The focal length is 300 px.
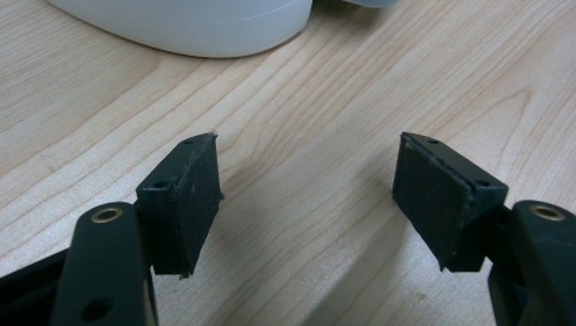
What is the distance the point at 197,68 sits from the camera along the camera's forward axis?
131 mm

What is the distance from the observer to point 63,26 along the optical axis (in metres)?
0.14

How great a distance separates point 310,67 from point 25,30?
0.14 meters

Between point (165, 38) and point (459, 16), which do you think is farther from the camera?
point (459, 16)

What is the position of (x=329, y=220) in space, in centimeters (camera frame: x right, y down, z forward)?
(1.4, 2.0, 10.2)

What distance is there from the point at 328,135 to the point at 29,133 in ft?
0.39

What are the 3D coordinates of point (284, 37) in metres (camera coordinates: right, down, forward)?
(-0.002, -0.056, 0.131)

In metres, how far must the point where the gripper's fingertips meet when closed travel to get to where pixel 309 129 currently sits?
0.02

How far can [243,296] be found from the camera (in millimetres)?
91

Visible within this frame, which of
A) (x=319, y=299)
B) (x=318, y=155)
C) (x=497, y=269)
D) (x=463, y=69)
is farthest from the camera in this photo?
(x=463, y=69)

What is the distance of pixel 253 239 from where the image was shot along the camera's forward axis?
0.10 m

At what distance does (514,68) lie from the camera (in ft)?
0.44

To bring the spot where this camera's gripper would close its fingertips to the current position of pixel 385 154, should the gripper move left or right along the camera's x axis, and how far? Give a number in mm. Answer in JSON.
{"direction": "right", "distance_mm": 27}

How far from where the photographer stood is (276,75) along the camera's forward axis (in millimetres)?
130

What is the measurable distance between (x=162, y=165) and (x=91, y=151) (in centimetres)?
5.8

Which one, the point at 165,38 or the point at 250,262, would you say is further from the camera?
the point at 165,38

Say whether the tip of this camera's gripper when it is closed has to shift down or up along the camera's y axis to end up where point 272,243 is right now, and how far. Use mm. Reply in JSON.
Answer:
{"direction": "down", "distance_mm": 25}

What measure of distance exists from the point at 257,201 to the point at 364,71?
7.6 cm

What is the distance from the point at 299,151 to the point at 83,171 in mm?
81

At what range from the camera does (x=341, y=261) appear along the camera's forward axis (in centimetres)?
9.6

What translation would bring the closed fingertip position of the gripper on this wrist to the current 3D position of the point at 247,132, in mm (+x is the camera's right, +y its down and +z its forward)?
(-26, -14, 5)

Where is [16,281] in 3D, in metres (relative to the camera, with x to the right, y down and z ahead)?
(-0.053, 0.023, 0.057)

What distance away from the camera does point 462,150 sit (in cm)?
11.4

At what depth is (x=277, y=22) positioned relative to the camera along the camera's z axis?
4.74 inches

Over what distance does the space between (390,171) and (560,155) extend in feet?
0.22

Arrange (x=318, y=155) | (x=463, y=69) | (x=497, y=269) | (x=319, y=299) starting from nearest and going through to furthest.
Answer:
(x=497, y=269)
(x=319, y=299)
(x=318, y=155)
(x=463, y=69)
